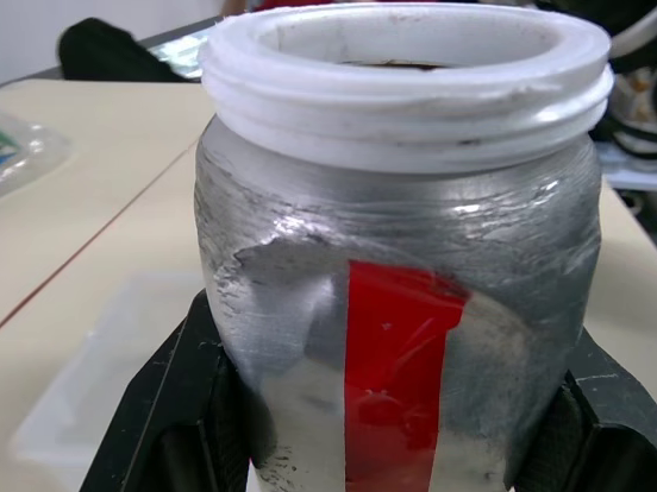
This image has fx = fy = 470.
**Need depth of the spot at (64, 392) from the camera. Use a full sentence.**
Along the camera's viewing axis, the spot at (64, 392) is 7.3 inches out.

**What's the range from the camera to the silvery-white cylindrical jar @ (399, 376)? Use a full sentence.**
Looking through the camera, the silvery-white cylindrical jar @ (399, 376) is about 2.2 inches away.

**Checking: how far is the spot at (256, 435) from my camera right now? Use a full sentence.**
Relative to the camera, the spot at (256, 435) sits at a depth of 2.7 inches.

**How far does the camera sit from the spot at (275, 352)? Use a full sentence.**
From where the picture was taken, the spot at (275, 352) is about 2.3 inches away.

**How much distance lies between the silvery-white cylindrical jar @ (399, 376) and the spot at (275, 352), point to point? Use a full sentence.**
The distance from the silvery-white cylindrical jar @ (399, 376) to the spot at (275, 352) is 0.6 inches.

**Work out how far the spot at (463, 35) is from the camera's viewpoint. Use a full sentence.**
In this image, the depth of the spot at (463, 35) is roughly 2.7 inches.

